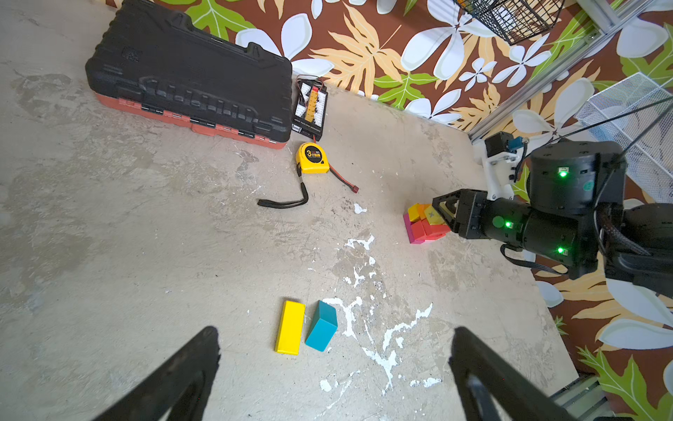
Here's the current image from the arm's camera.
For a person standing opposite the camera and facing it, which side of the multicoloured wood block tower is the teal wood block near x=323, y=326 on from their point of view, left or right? right
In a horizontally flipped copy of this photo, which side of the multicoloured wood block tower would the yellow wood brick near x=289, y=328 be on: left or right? right
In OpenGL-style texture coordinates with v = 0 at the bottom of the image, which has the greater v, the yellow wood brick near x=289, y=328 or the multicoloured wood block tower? the multicoloured wood block tower
